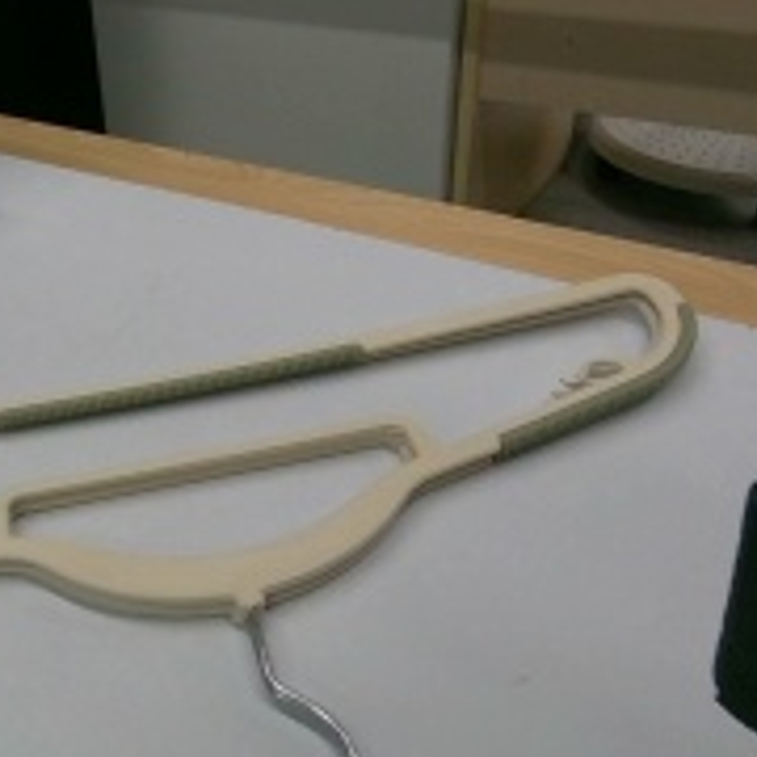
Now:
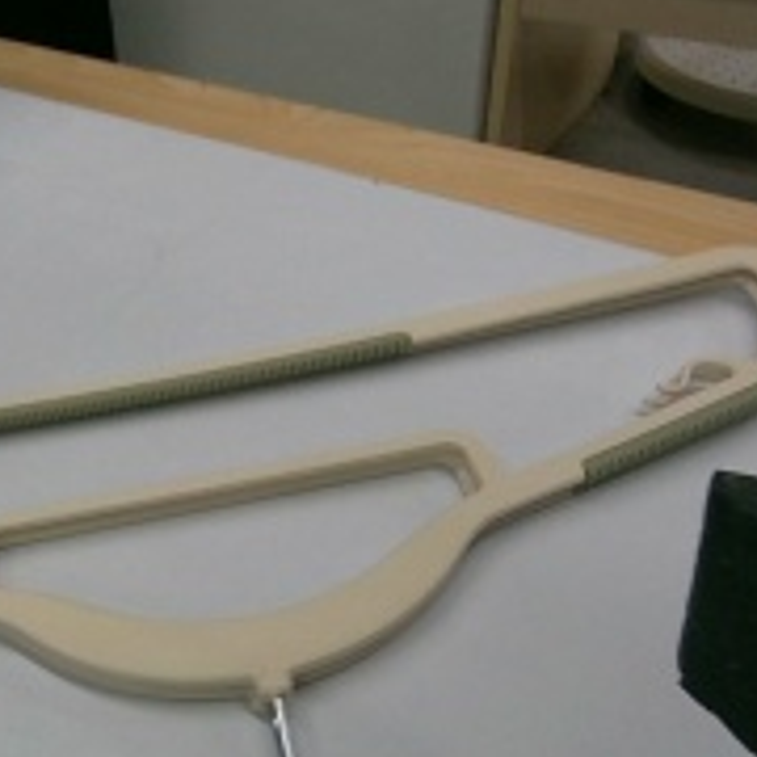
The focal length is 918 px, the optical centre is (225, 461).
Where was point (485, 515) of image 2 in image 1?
[420, 476]
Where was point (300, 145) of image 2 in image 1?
[273, 202]
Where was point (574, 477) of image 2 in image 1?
[491, 447]
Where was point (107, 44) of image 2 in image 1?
[98, 120]
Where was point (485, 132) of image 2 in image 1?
[451, 198]
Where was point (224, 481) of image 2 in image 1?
[210, 457]
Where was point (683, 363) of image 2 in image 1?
[583, 363]
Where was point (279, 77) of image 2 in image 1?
[258, 154]
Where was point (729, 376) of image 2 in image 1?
[619, 371]
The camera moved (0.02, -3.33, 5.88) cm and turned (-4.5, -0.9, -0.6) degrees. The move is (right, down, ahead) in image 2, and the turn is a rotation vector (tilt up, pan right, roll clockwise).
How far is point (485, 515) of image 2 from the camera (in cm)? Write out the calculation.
Match in image 1: (420, 476)
Lens distortion: small
With the camera's turn undone = (420, 476) rotated by (4.5, 0.9, 0.6) degrees = (436, 406)
Disparity in y = 406 - 515 = -109 px
Pixels from centre = 406 - 461 = -55 px
Depth = (focal length · move down - pixels from centre · move ahead) / disparity = (918 · (-3.33) - (-55) · 5.88) / (-109) = (-3056.94 - (-323.4)) / (-109) = -2733.54 / (-109) = 25.1 cm
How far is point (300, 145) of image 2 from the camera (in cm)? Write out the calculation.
Match in image 1: (273, 202)
Lens distortion: small
With the camera's turn undone = (273, 202) rotated by (4.5, 0.9, 0.6) degrees = (292, 123)
Disparity in y = 123 - 145 = -22 px
Pixels from centre = 123 - 461 = -338 px
Depth = (focal length · move down - pixels from centre · move ahead) / disparity = (918 · (-3.33) - (-338) · 5.88) / (-22) = (-3056.94 - (-1987.44)) / (-22) = -1069.5 / (-22) = 48.6 cm
